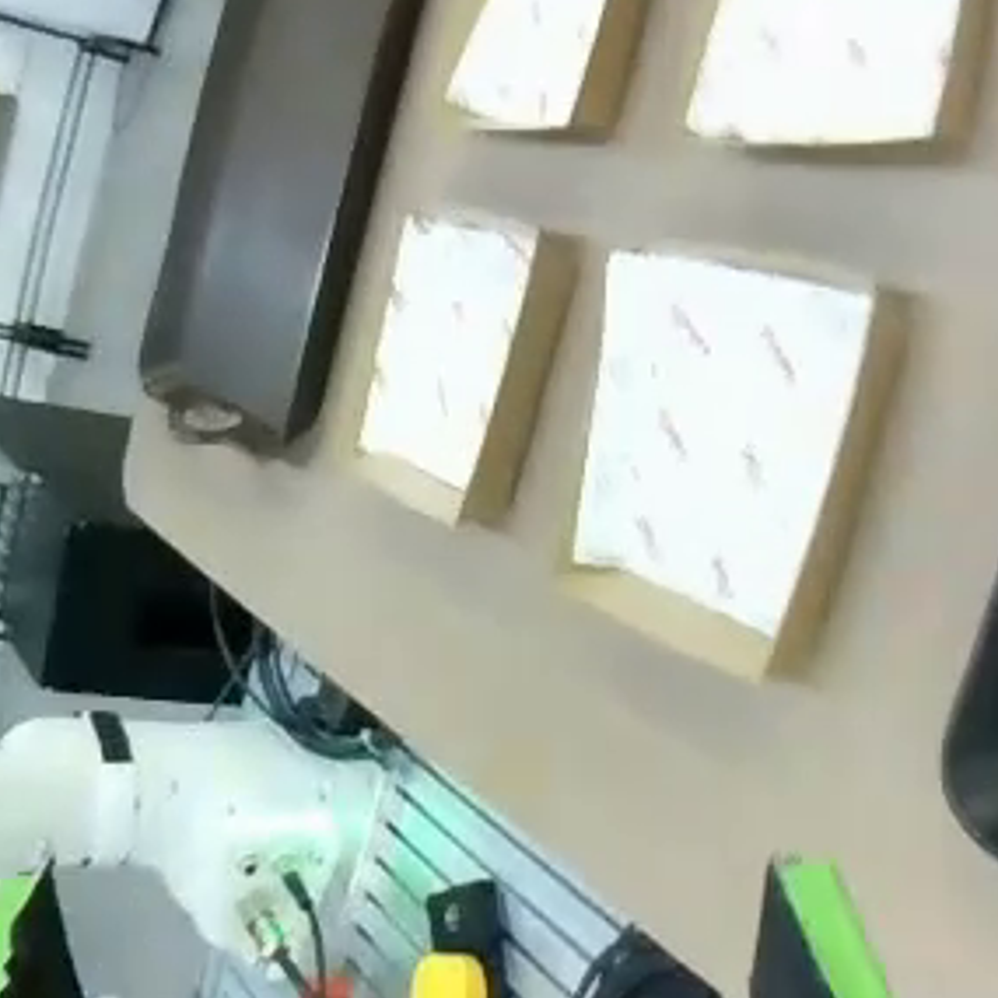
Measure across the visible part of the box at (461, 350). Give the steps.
Real span: about 14.7 cm
Edge pixels: (417, 506), (499, 220)
Apparent span = sqrt((499 - 417)^2 + (506 - 220)^2) = 298 px
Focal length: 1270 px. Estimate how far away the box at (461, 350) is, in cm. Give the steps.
Distance = focal length * real span / apparent span = 1270 * 14.7 / 298 = 62.6 cm
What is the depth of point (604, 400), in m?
0.508
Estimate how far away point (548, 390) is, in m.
0.583
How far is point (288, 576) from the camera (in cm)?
78.2
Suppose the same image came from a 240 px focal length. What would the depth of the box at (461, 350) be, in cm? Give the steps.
Distance = focal length * real span / apparent span = 240 * 14.7 / 298 = 11.8 cm
